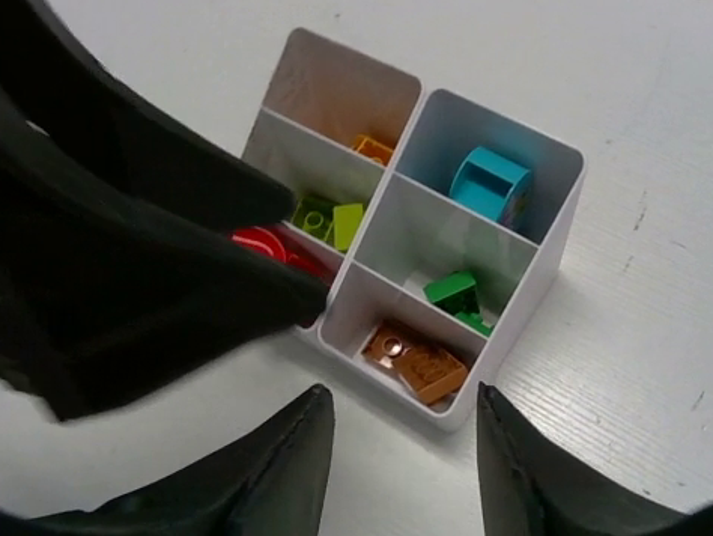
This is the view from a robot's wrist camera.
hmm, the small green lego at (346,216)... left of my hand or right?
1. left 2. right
1.

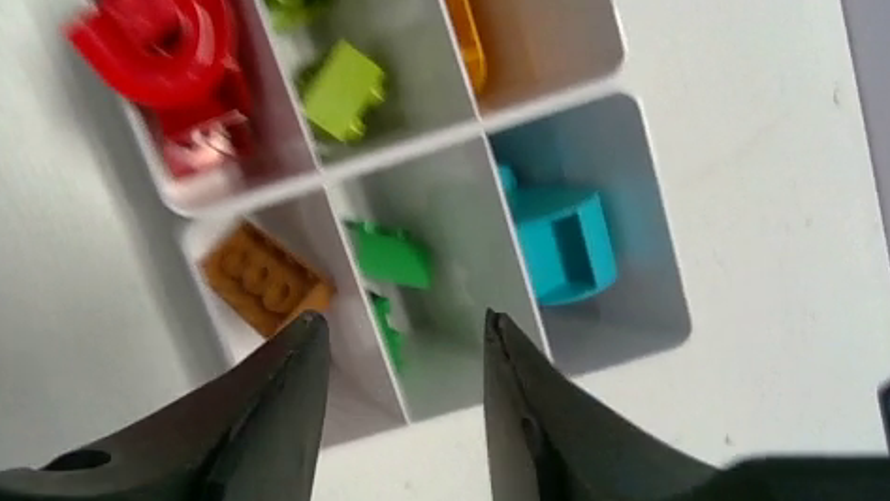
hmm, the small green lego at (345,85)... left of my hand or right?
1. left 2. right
1.

